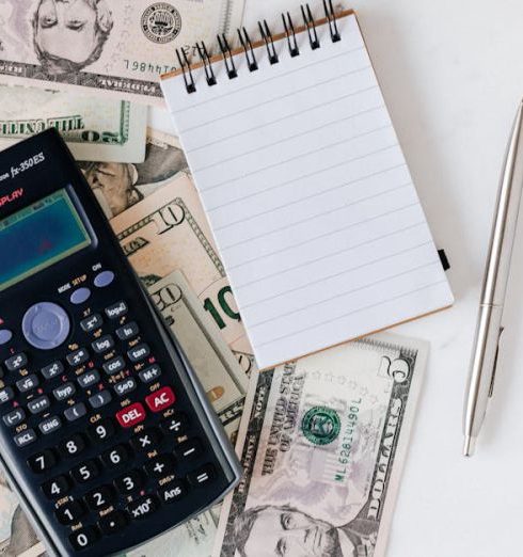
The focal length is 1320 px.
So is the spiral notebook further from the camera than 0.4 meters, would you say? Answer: yep
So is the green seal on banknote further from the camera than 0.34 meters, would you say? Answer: yep
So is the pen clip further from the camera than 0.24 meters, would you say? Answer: yep
